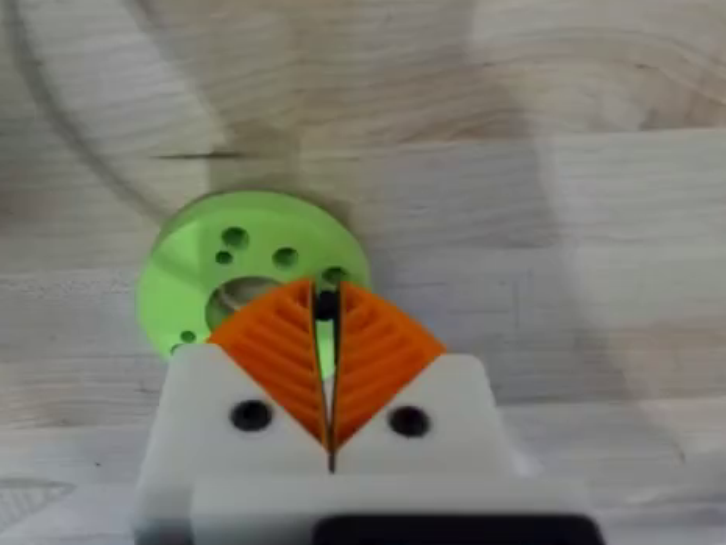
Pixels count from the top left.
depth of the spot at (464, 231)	22.2cm
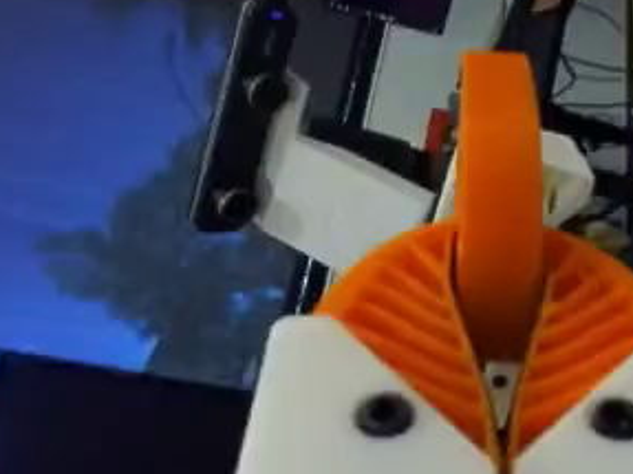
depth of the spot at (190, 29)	289.1cm
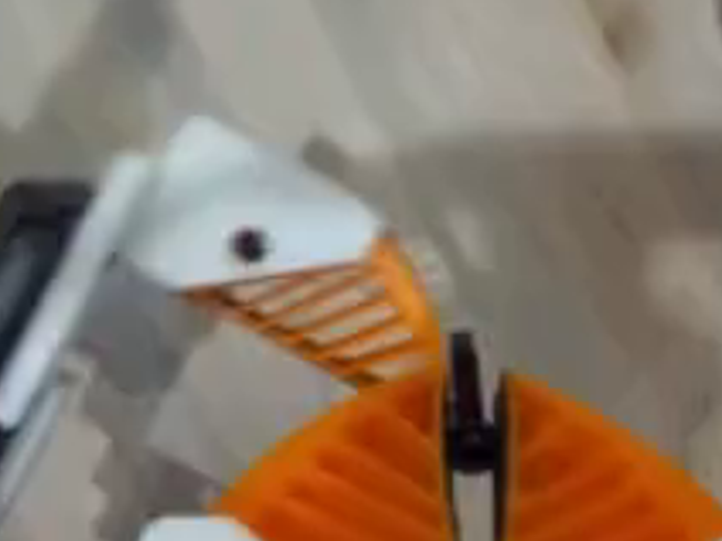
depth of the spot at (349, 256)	29.9cm
